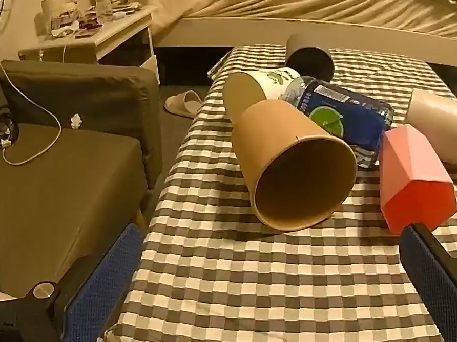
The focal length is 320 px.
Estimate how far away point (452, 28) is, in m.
1.203
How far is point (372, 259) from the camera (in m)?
0.221
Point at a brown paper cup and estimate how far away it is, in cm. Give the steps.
Pixel: (296, 168)
Endpoints: (277, 100), (316, 223)
Apparent span = √((316 − 277)² + (223 − 100)²) = 129 px
Real span ≈ 10.9 cm
Depth = focal length × real span / apparent span = 320 × 10.9 / 129 = 27.0 cm
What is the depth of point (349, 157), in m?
0.233
